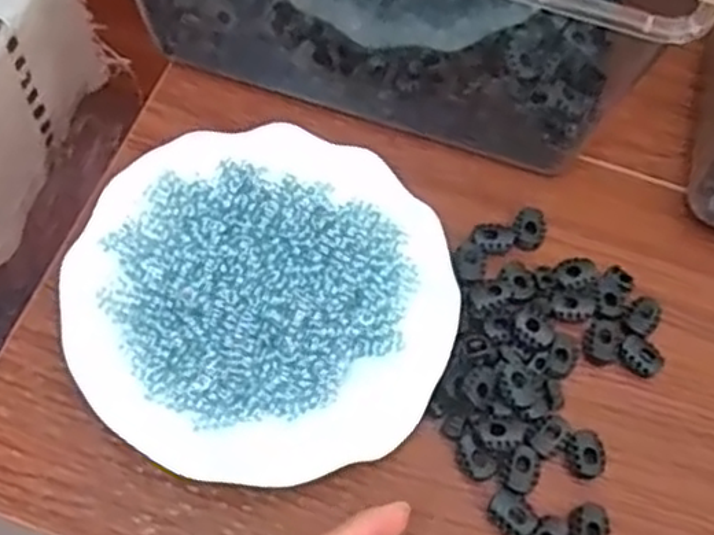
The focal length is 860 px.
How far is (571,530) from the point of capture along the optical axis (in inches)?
15.27

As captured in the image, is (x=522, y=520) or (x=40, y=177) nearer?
(x=522, y=520)

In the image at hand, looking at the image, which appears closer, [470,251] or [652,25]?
[652,25]

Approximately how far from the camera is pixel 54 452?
399 millimetres

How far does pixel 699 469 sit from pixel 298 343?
20.3 cm

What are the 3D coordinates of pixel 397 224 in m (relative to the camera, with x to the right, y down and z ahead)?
(0.021, -0.022, 0.436)

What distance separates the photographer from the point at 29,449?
0.398 metres

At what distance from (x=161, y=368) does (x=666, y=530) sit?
24.7 centimetres

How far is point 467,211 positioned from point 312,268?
0.096 metres

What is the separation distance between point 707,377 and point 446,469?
0.470 feet

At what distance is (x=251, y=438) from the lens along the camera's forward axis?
388 millimetres

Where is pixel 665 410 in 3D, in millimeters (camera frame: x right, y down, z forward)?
(152, 71, 425)

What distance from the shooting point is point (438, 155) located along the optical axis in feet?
1.605

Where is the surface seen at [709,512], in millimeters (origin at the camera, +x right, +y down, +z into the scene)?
(167, 117, 409)

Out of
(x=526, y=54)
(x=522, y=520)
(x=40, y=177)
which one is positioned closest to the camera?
(x=522, y=520)

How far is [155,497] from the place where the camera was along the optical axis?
0.395m

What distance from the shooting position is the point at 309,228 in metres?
0.426

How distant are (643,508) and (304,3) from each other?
31.8 cm

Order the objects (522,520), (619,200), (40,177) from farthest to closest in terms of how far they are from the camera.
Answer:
(40,177) > (619,200) > (522,520)

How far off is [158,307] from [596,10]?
0.236 m

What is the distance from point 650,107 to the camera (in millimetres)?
517

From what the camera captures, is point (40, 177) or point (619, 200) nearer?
point (619, 200)

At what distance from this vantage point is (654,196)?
1.584ft
